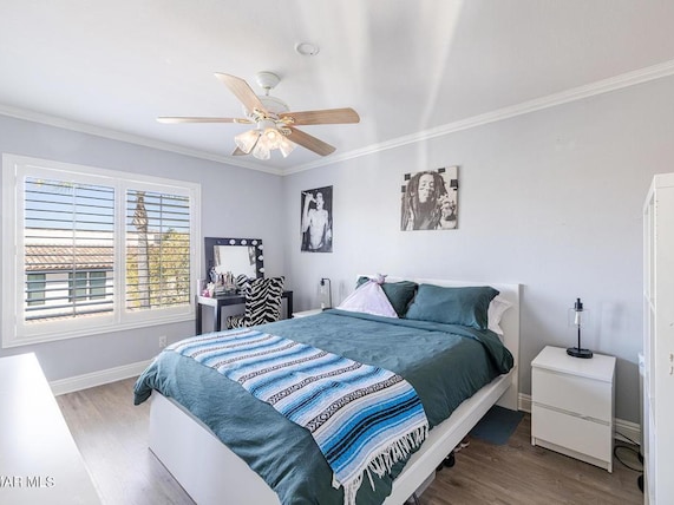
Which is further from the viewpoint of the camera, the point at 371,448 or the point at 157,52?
the point at 157,52

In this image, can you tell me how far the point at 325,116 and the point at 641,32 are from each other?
181 cm

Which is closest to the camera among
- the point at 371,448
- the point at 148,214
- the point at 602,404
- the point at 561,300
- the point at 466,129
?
the point at 371,448

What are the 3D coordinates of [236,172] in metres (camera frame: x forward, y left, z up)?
(4.45, 1.30, 1.04)

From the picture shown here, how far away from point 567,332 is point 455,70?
212cm

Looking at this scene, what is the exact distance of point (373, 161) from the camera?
3.85 m

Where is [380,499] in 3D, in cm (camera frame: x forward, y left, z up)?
(129, -17, -95)

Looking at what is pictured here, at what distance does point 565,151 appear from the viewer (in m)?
2.54

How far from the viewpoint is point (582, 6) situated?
5.37ft

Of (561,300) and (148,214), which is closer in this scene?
(561,300)

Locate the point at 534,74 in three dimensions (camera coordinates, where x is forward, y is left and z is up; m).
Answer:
(2.27, -1.36, 1.22)

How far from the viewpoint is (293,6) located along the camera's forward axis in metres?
1.68

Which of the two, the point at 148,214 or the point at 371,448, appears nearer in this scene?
the point at 371,448

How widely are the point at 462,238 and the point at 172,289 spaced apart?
3181 mm

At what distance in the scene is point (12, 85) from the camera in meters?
2.56

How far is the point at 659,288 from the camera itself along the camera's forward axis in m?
1.15

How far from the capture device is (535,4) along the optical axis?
1.63m

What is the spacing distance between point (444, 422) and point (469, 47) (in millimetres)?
2171

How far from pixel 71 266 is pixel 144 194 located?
980 mm

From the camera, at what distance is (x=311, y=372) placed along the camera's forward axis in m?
1.71

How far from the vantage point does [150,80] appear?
244 cm

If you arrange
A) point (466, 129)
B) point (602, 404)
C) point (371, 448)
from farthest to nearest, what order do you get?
point (466, 129)
point (602, 404)
point (371, 448)

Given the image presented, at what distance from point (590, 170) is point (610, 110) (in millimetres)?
428
